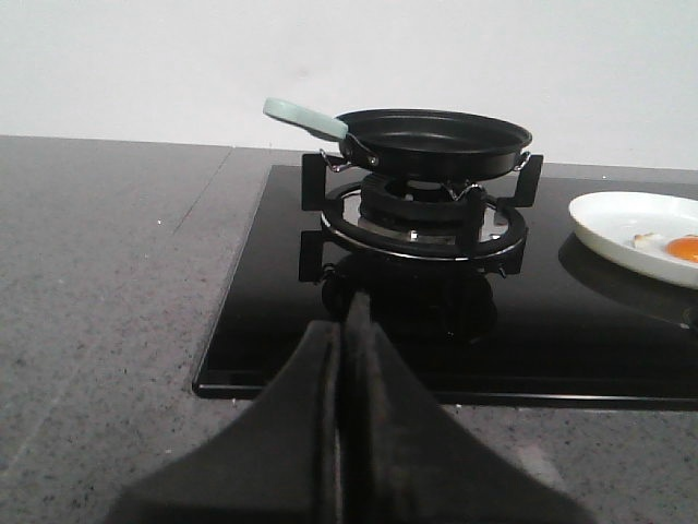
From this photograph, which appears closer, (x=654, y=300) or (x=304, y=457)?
(x=304, y=457)

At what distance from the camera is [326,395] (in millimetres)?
86

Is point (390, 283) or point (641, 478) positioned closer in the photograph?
point (641, 478)

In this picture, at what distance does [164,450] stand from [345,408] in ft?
0.495

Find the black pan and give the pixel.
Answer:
[435, 143]

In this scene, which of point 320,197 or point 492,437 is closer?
point 492,437

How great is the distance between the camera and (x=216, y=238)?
1.410 ft

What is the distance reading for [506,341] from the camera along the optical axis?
307 millimetres

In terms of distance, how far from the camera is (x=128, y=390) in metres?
0.254

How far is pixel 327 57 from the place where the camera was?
0.672 metres

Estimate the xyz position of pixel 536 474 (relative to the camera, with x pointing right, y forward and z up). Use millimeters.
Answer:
(76, 220, -96)

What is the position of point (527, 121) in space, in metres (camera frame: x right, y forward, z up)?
(0.237, 0.719, 0.155)

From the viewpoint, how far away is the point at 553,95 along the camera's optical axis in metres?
0.707

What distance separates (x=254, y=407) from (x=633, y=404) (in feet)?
0.820

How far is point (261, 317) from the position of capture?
315mm

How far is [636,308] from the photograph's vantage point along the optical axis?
0.355m

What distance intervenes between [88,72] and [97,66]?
0.014 metres

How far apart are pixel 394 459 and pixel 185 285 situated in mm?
311
